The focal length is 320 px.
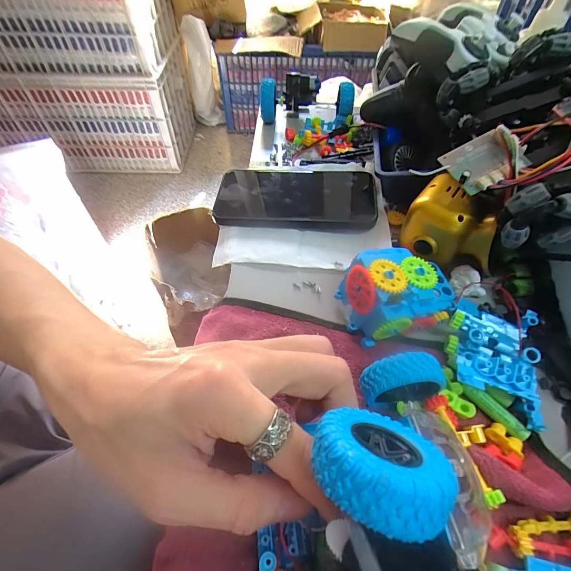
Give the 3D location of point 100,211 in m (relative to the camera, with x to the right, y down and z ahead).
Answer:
(-0.810, -0.324, 1.387)

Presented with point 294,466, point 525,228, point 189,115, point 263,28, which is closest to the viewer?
point 294,466

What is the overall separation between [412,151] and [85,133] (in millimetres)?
1607

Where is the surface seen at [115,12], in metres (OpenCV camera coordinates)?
(-0.593, -0.954, 1.107)

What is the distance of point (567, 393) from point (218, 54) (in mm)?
1896

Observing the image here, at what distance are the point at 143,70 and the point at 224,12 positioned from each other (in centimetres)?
56.0

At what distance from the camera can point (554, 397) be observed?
0.216 meters

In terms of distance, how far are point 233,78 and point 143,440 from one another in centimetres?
192.7

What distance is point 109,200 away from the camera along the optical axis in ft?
4.735

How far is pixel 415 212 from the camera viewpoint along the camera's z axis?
261 mm

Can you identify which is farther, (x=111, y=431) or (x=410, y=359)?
(x=410, y=359)

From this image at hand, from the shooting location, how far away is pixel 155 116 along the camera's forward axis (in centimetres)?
138.1

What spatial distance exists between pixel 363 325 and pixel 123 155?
5.455 ft

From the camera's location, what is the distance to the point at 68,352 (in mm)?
176

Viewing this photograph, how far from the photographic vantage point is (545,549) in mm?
161

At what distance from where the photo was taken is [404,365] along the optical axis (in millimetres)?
177

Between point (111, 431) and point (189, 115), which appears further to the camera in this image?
point (189, 115)

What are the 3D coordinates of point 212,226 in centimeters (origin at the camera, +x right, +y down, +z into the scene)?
(-22.9, -18.3, 98.9)

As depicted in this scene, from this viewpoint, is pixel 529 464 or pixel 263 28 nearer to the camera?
pixel 529 464

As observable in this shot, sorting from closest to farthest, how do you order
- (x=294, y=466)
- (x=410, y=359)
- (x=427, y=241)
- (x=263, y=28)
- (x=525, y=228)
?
(x=294, y=466) < (x=410, y=359) < (x=525, y=228) < (x=427, y=241) < (x=263, y=28)

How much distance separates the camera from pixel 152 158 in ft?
4.998

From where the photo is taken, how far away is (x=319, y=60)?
1516 mm

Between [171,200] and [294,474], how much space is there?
4.958 feet
